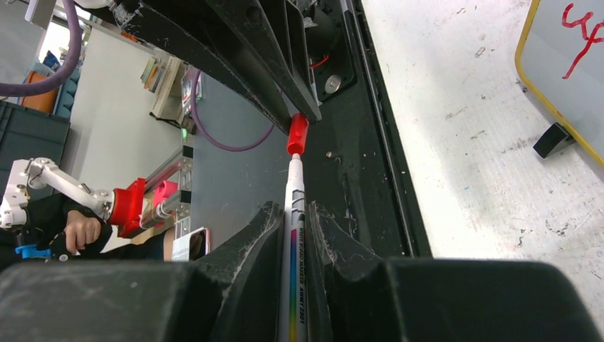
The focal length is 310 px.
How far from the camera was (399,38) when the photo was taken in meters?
0.397

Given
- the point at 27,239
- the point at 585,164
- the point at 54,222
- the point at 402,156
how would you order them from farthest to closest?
the point at 54,222 → the point at 27,239 → the point at 402,156 → the point at 585,164

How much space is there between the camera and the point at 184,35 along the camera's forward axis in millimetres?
163

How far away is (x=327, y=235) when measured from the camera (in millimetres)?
96

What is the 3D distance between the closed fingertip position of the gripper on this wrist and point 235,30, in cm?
10.0

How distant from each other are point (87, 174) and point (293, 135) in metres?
2.335

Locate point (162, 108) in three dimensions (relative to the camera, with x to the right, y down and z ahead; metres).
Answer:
(-1.063, -0.477, 2.381)

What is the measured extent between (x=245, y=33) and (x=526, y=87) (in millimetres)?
262

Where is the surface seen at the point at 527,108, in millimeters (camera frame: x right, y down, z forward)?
(205, -56, 276)

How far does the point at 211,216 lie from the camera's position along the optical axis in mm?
645

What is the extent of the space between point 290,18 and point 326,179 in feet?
0.842

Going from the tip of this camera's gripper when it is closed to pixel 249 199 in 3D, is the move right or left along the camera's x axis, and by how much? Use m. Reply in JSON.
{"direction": "left", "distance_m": 0.087}

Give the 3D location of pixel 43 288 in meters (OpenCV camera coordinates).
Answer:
(-0.025, 0.012, 0.030)

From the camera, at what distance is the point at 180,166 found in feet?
2.629

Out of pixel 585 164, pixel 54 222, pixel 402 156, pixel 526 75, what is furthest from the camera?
pixel 54 222

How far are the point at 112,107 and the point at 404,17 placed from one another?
249.5 centimetres

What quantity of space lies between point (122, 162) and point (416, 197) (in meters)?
2.353

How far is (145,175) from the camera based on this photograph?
2.280 metres

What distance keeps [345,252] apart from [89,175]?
7.976 ft

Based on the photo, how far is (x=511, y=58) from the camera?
0.968 ft

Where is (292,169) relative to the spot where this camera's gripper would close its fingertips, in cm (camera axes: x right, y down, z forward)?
(-0.1, -1.9, 2.3)

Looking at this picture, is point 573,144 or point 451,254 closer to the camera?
point 573,144

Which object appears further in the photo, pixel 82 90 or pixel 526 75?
pixel 82 90

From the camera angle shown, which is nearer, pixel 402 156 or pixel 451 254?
pixel 451 254

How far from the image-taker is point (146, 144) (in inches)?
93.58

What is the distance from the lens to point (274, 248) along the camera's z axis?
0.096 m

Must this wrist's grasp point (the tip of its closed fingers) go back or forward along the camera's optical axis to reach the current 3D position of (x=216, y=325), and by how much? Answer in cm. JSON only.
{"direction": "back", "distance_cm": 11.2}
